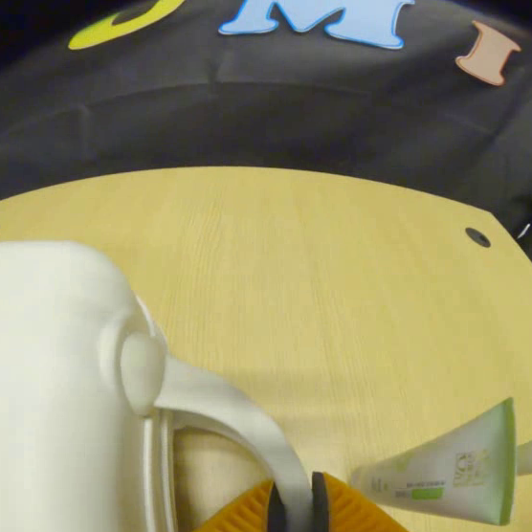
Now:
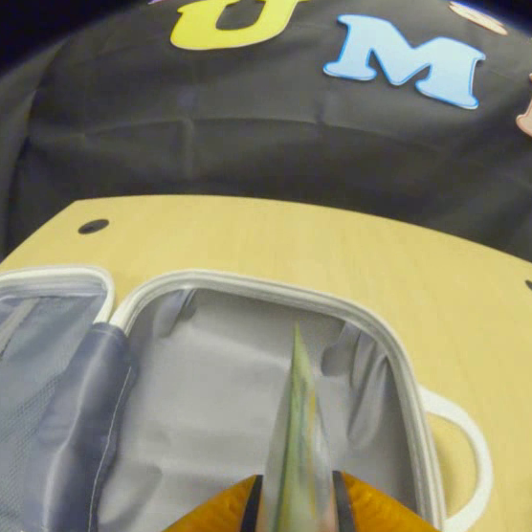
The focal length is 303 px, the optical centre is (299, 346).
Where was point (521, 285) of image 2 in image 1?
[463, 235]
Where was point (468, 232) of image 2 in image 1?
[403, 178]
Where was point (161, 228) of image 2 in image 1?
[55, 227]
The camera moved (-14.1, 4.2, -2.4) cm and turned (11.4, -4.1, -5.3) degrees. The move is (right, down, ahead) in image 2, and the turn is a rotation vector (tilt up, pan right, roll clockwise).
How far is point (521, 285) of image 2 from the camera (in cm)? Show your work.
Same point in image 1: (463, 235)
Lens distortion: too large to triangulate
Depth by eye: about 57.6 cm
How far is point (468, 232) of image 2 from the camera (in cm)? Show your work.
Same point in image 1: (403, 178)
Lens distortion: too large to triangulate
Depth by eye: about 76.0 cm
